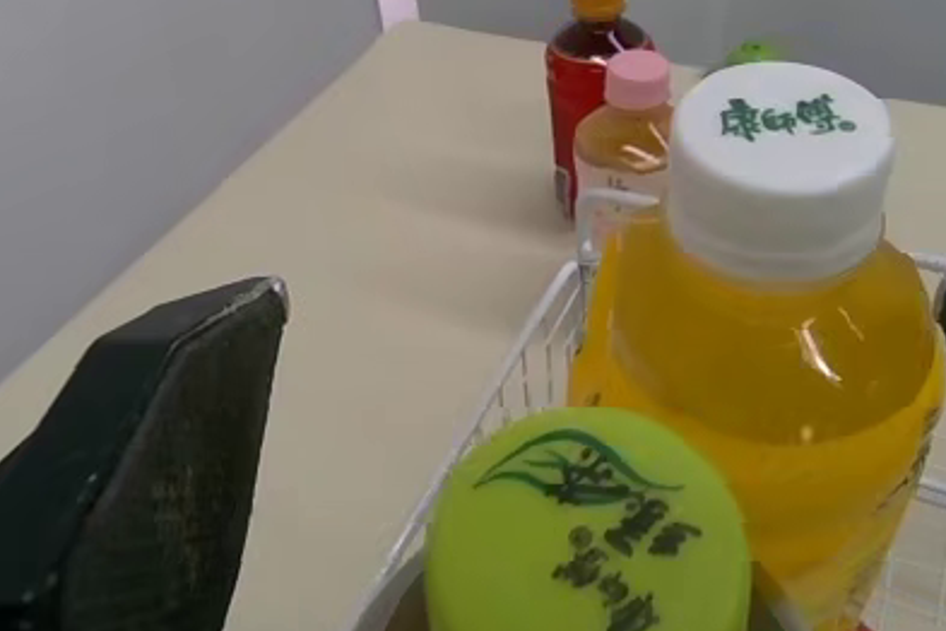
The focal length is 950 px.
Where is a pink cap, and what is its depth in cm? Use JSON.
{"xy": [639, 71], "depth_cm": 43.7}
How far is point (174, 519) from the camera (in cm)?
7.0
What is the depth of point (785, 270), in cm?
12.1
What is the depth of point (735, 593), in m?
0.073
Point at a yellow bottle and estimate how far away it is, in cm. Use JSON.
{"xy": [757, 316], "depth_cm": 12.7}
